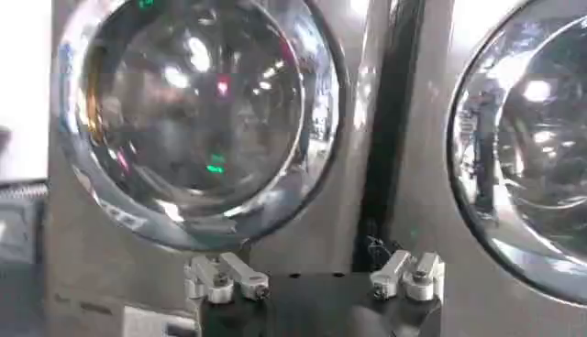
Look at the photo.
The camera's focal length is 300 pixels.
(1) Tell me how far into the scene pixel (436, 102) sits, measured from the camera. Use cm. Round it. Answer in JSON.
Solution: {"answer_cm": 56}
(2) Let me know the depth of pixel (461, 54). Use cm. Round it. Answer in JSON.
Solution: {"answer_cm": 54}
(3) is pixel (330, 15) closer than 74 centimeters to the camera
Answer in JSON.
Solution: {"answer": true}
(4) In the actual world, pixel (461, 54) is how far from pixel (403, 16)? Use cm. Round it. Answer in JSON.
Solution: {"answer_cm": 13}
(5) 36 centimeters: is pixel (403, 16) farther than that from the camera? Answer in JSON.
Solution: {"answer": true}
